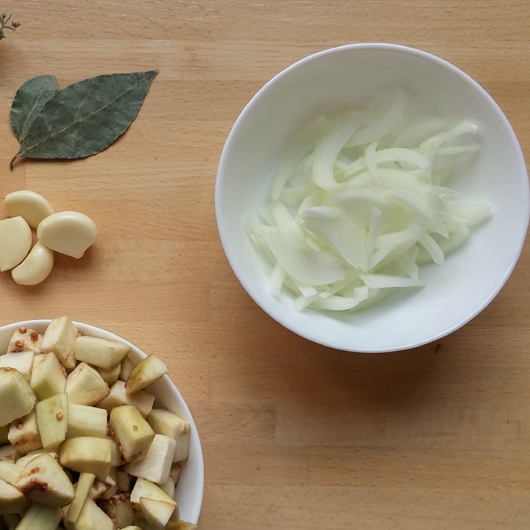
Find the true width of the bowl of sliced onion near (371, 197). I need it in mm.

Somewhere near 156 millimetres.

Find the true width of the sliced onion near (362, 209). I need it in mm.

Somewhere near 132 millimetres.

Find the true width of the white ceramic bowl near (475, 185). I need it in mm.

Somewhere near 156 millimetres.

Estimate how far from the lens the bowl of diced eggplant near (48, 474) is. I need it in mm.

Estimated at 398 millimetres.

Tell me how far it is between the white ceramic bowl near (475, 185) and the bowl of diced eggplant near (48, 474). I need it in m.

That's roughly 0.262 metres.

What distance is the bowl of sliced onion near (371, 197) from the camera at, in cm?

About 45.4 centimetres from the camera.

